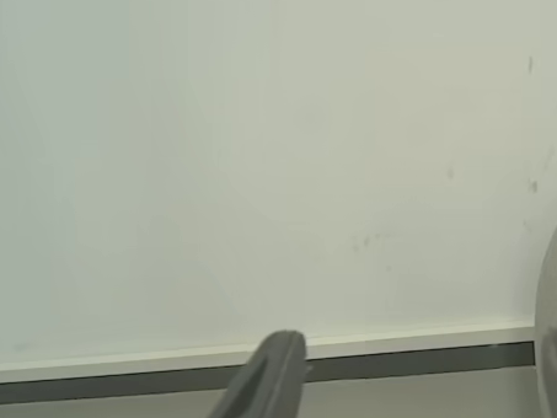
In camera coordinates, the spot at pixel (x=519, y=37) has a depth of 571 mm.
By my estimate, the spot at pixel (x=284, y=114) is 662 mm from the camera.
The spot at pixel (x=472, y=266) has a depth from the camera of 673 mm.
By my estimate, the spot at pixel (x=79, y=123) is 724 mm from the camera.
The image puts the spot at pixel (x=53, y=322) at a depth of 853 mm.
By my estimate, the spot at pixel (x=26, y=149) is 752 mm from the camera.
The estimated depth of the spot at pixel (x=552, y=100) from the camera is 582 mm.
